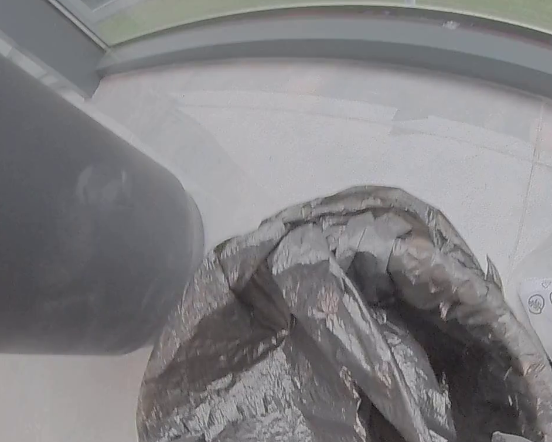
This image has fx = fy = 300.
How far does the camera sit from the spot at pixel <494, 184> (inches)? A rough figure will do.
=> ~13 in.
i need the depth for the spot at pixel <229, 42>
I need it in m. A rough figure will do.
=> ~0.62 m.
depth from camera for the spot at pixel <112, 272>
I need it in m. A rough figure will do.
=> ~0.33 m.
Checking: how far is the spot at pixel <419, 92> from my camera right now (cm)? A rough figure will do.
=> ~43 cm.
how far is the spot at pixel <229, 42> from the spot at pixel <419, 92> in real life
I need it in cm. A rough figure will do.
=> ~41 cm.
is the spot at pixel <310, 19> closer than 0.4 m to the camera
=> Nope.
